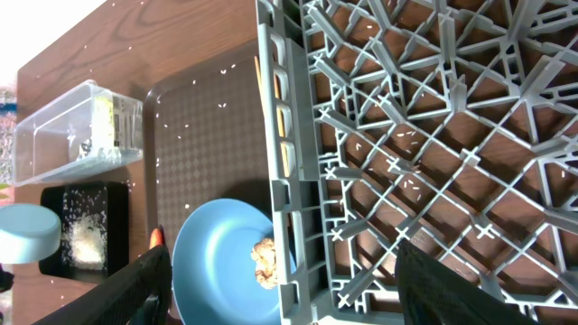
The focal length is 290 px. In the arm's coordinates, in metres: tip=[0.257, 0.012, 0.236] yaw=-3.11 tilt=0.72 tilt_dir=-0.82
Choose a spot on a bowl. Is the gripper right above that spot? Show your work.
Bowl: at (221, 297)
Where the gripper would land: (402, 215)
Gap right in the picture ≈ -0.244 m
Gap up in the picture ≈ -0.129 m
Picture right, in the arm's axes = (cos(yaw), sin(yaw)) = (cos(-3.11), sin(-3.11)) = (-1.000, -0.032)
Picture up, in the arm's axes = (-sin(yaw), cos(yaw)) = (0.032, -1.000)
Move = gap right · picture right + gap up · picture up = -0.244 · (-1.000, -0.032) + (-0.129) · (0.032, -1.000) = (0.240, 0.137) m
Target = tip + move = (0.257, 0.012) + (0.240, 0.137) = (0.497, 0.149) m
Length of the move = √(0.240² + 0.137²) = 0.276 m
Lined up (within 0.02 m)? 0.276 ≥ 0.02, so no
